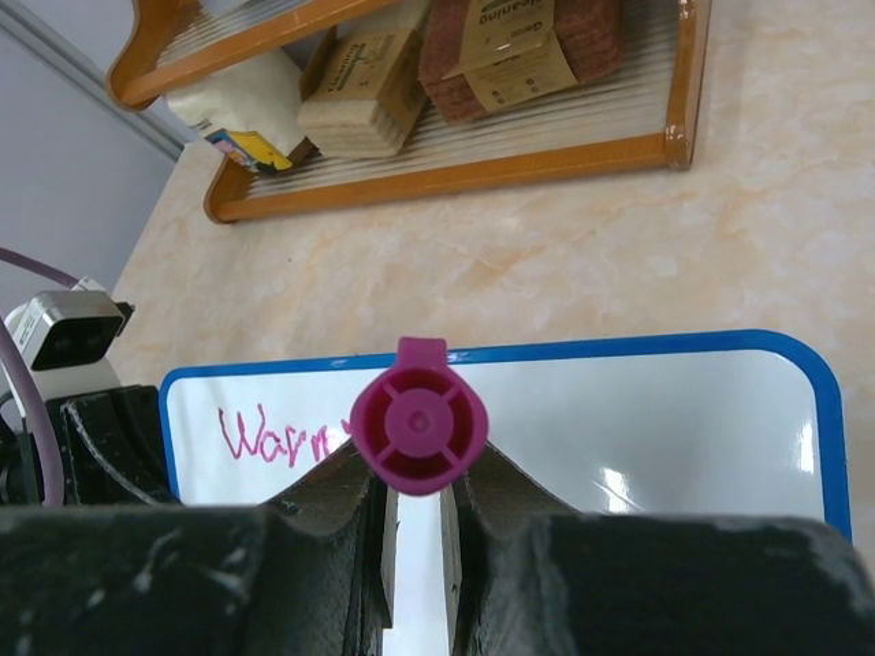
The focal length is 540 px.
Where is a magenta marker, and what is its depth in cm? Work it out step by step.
Pixel: (420, 424)
Edge pixels: (387, 371), (453, 481)
Span in the image = √((453 - 387)² + (481 - 371)²) = 128 px
True span ≈ 1.8 cm
Depth = focal length × true span / span in the image = 540 × 1.8 / 128 = 7.6 cm
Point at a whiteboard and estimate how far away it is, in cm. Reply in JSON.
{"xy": [708, 422], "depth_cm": 16.1}
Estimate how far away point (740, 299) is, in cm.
29.6
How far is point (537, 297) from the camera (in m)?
0.364
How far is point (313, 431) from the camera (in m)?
0.238
